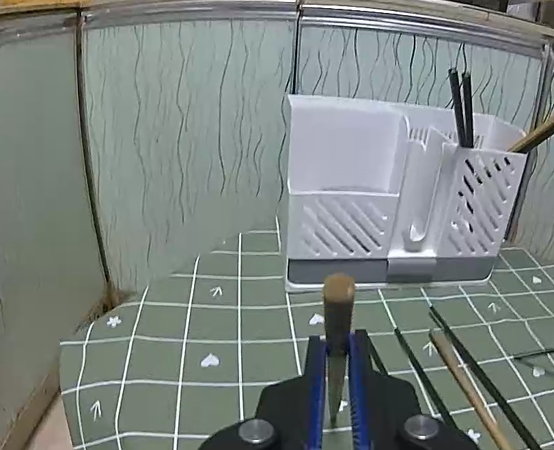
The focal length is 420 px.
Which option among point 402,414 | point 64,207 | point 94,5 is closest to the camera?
point 402,414

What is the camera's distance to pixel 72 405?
0.305 meters

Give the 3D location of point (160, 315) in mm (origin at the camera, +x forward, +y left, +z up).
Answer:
(384, 112, -84)

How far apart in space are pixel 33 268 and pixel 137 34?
0.488 meters

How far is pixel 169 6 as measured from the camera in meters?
0.691

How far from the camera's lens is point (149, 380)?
1.026 ft

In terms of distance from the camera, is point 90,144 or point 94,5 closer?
point 94,5

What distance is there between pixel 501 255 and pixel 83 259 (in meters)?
0.857

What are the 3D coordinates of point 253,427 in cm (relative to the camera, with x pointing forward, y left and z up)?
(7.9, 0.6, -4.1)

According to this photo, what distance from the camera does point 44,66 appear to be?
0.668 m

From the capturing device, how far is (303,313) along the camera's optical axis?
1.307 feet

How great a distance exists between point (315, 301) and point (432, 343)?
0.405 ft

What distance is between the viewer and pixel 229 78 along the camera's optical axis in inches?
29.00

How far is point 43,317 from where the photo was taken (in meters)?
0.754

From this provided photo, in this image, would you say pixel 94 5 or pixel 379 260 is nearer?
pixel 379 260

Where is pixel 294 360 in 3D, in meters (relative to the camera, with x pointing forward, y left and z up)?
(0.342, -0.013, -0.114)

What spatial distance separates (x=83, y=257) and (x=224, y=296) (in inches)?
24.81

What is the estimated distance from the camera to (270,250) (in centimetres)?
50.3

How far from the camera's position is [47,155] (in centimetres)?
73.1

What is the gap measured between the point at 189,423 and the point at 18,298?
580 millimetres

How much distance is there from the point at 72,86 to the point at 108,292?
0.527 meters

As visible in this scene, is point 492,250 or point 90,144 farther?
point 90,144

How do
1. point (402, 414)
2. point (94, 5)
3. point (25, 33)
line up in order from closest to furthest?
point (402, 414) → point (25, 33) → point (94, 5)
